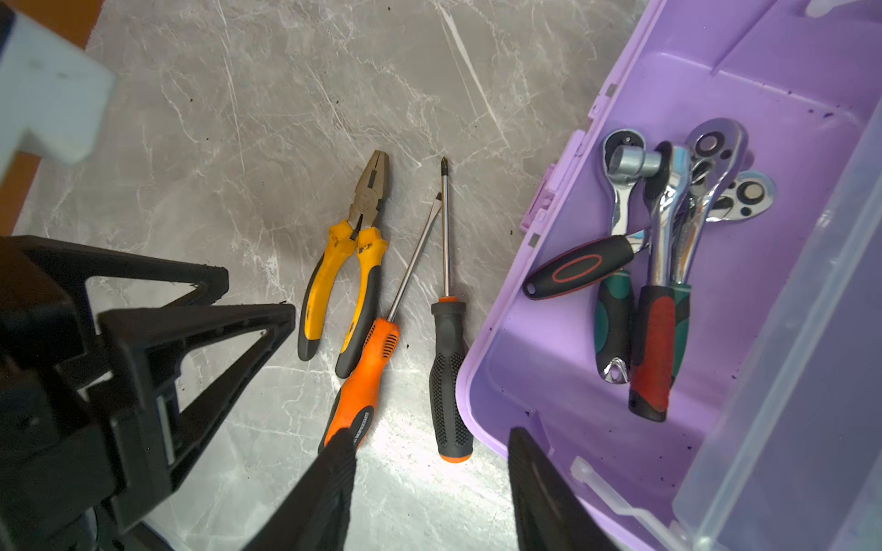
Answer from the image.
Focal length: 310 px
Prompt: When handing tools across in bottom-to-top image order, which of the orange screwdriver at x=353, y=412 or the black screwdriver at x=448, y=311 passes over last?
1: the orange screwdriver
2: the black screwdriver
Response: 2

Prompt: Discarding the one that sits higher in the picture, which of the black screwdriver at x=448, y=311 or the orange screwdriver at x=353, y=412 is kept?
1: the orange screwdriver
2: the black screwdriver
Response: 1

